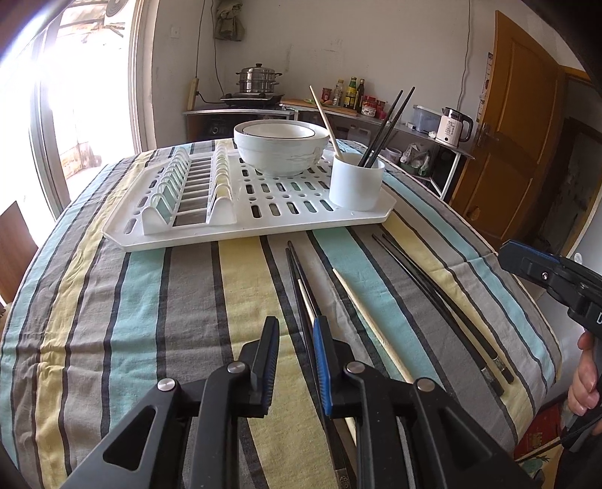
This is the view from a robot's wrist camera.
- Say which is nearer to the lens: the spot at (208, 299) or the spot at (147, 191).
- the spot at (208, 299)
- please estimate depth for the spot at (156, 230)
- 8.5in
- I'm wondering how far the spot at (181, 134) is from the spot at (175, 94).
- 11.8in
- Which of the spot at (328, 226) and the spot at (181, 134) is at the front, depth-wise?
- the spot at (328, 226)
